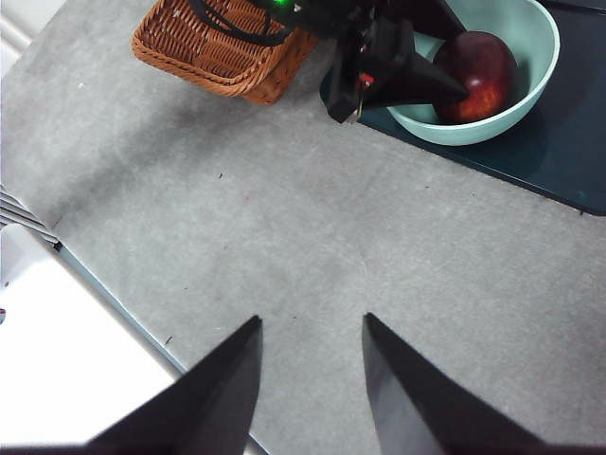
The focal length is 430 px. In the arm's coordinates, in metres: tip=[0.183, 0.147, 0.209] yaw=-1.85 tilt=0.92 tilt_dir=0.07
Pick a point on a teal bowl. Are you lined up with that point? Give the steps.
Teal bowl: at (521, 23)
Spot straight below the gripper: (428, 396)
Offset right in the image ≈ 0.101 m
Offset up in the image ≈ 0.232 m
Image right, in the arm's axes = (cos(yaw), sin(yaw)) = (cos(-1.85), sin(-1.85)) = (-0.276, -0.961)
Image up, in the arm's axes = (-sin(yaw), cos(yaw)) = (0.961, -0.276)
Move = offset right × image right + offset up × image up = 0.101 × (-0.276, -0.961) + 0.232 × (0.961, -0.276) = (0.195, -0.161) m
Goal = tip + move = (0.183, 0.147) + (0.195, -0.161) = (0.378, -0.014) m
Distance to move = √(0.195² + (-0.161)²) = 0.253 m
Lined up (within 0.02 m)? 0.253 ≥ 0.02, so no
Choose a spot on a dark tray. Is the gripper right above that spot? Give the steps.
Dark tray: at (552, 155)
Spot straight below the gripper: (428, 396)
Offset right in the image ≈ 0.105 m
Offset up in the image ≈ 0.152 m
Image right, in the arm's axes = (cos(yaw), sin(yaw)) = (cos(-1.85), sin(-1.85)) = (-0.276, -0.961)
Image up, in the arm's axes = (-sin(yaw), cos(yaw)) = (0.961, -0.276)
Move = offset right × image right + offset up × image up = 0.105 × (-0.276, -0.961) + 0.152 × (0.961, -0.276) = (0.117, -0.143) m
Goal = tip + move = (0.183, 0.147) + (0.117, -0.143) = (0.300, 0.004) m
Distance to move = √(0.117² + (-0.143)²) = 0.185 m
Lined up (within 0.02 m)? 0.185 ≥ 0.02, so no
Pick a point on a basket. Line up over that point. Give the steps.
Basket: at (173, 42)
Spot straight below the gripper: (428, 396)
Offset right in the image ≈ -0.222 m
Offset up in the image ≈ 0.366 m
Image right, in the arm's axes = (cos(yaw), sin(yaw)) = (cos(-1.85), sin(-1.85)) = (-0.276, -0.961)
Image up, in the arm's axes = (-sin(yaw), cos(yaw)) = (0.961, -0.276)
Move = offset right × image right + offset up × image up = -0.222 × (-0.276, -0.961) + 0.366 × (0.961, -0.276) = (0.413, 0.112) m
Goal = tip + move = (0.183, 0.147) + (0.413, 0.112) = (0.596, 0.259) m
Distance to move = √(0.413² + 0.112²) = 0.428 m
Lined up already (within 0.02 m)? 0.428 ≥ 0.02, so no
